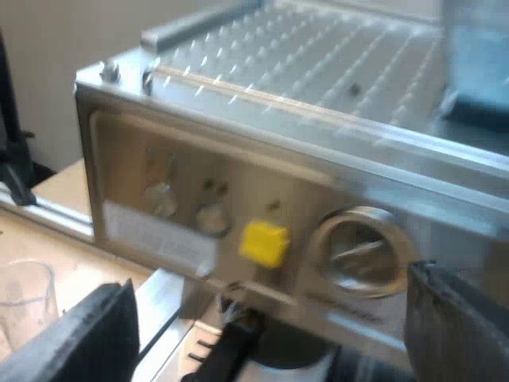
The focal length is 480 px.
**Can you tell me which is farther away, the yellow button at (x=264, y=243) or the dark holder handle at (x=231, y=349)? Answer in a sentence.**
From the camera's viewpoint, the farther of the yellow button at (x=264, y=243) and the dark holder handle at (x=231, y=349) is the dark holder handle.

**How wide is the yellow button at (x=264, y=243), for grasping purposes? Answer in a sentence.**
Width-wise, the yellow button at (x=264, y=243) comes in at 2.4 centimetres.

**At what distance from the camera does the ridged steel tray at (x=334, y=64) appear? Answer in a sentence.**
Looking through the camera, the ridged steel tray at (x=334, y=64) is about 30.6 centimetres away.

